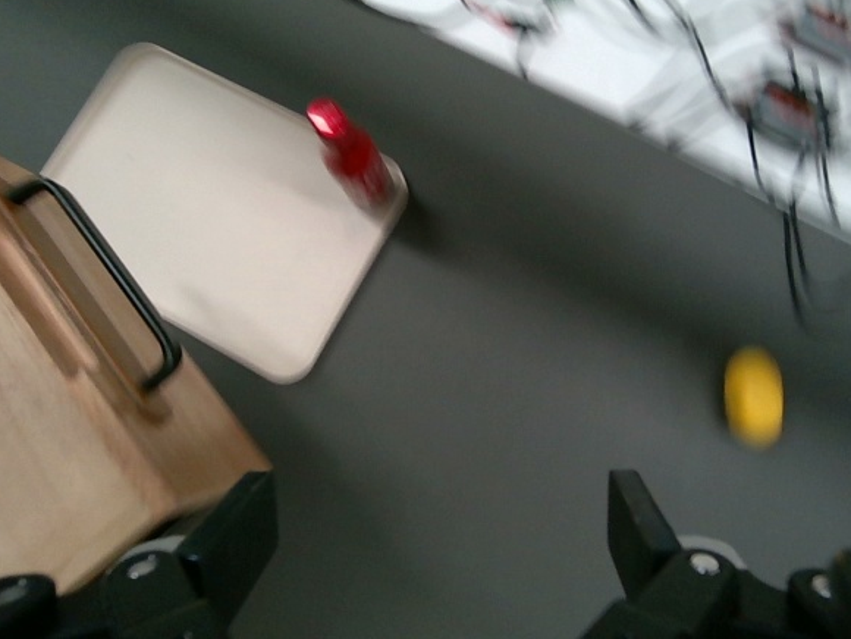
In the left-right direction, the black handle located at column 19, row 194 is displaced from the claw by 0.28 metres left.
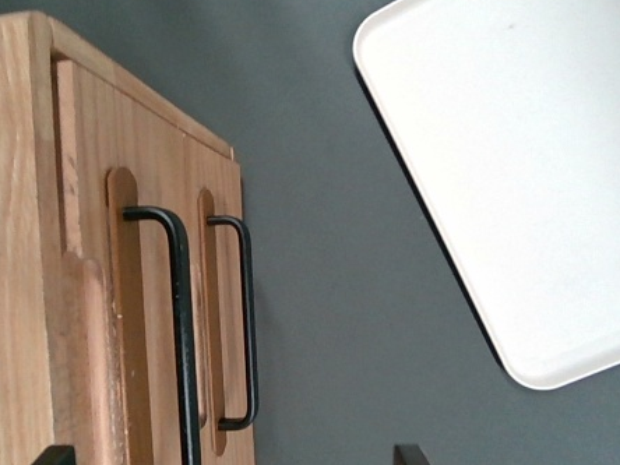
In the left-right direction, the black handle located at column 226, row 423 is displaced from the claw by 0.02 metres left.
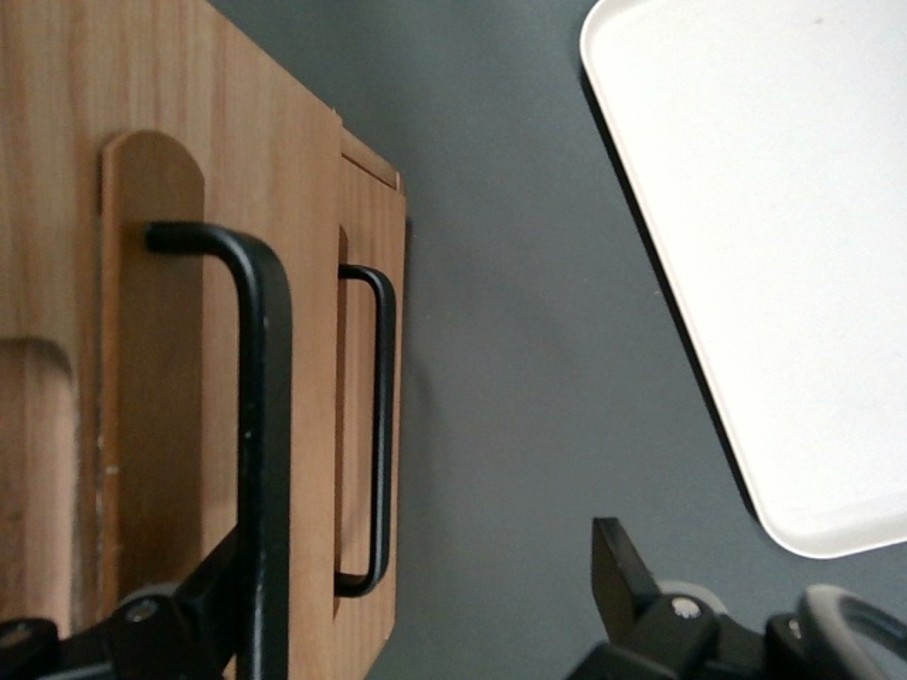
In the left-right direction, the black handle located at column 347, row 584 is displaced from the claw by 0.05 metres left.
